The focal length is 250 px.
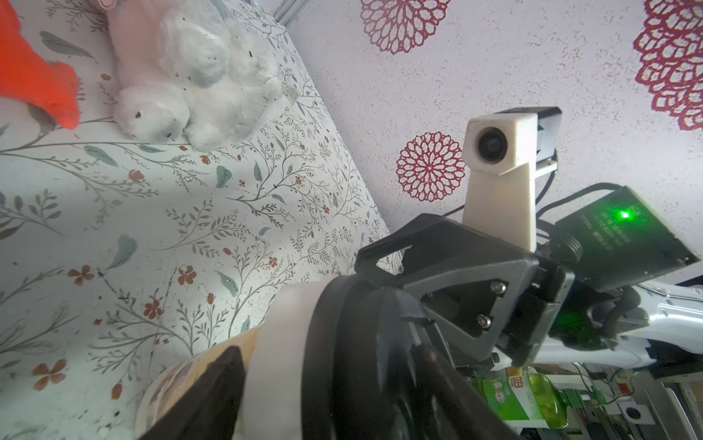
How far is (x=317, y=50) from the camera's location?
0.699 metres

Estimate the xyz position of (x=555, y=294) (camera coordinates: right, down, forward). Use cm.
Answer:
(11.8, 3.8, 13.1)

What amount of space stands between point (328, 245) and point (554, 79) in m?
0.570

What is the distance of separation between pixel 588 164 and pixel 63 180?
82.1 centimetres

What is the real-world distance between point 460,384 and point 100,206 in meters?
0.248

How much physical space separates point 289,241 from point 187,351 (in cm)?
16.8

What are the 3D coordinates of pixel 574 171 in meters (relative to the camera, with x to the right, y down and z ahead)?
(0.528, -0.096, 0.537)

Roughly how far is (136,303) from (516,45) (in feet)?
2.445

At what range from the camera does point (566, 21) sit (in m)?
0.477

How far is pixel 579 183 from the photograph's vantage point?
21.26 inches

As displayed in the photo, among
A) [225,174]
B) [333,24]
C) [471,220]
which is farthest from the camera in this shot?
[333,24]

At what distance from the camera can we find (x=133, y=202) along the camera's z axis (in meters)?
0.204

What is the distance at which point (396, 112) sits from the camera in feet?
2.156

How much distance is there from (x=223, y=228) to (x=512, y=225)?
0.256 metres

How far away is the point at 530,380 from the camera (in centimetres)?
65.1

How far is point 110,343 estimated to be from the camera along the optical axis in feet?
0.538

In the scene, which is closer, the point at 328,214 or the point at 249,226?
the point at 249,226

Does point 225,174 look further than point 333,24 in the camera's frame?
No

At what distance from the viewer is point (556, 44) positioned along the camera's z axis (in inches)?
19.40

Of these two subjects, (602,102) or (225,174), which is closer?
(225,174)

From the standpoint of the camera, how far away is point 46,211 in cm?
16.2

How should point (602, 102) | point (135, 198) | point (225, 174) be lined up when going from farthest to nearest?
1. point (602, 102)
2. point (225, 174)
3. point (135, 198)

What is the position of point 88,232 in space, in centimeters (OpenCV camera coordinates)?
(-17.5, 0.9, 17.5)
